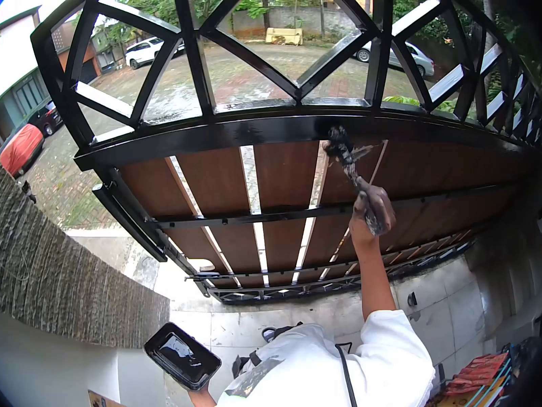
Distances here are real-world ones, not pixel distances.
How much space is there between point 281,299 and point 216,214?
1143 mm

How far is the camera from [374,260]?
344mm

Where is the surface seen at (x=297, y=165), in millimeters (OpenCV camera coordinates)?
(60, -84, 456)

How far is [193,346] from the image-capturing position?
0.415 metres

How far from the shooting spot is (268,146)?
0.414m

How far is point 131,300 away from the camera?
948 millimetres

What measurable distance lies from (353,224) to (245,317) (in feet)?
4.496

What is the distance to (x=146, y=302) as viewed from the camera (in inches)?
43.14

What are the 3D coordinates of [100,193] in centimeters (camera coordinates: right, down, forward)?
(-40.2, -2.0, 37.0)

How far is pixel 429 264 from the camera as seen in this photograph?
1490mm

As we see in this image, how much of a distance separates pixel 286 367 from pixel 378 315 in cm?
20.3

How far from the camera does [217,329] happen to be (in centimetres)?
130.1

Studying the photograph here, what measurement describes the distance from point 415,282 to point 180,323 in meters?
2.003

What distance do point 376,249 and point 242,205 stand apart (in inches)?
13.66

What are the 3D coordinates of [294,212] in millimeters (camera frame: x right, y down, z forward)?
(66, 25, 596)

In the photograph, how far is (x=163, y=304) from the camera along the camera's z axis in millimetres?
1332

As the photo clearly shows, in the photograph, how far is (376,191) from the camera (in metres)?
0.272
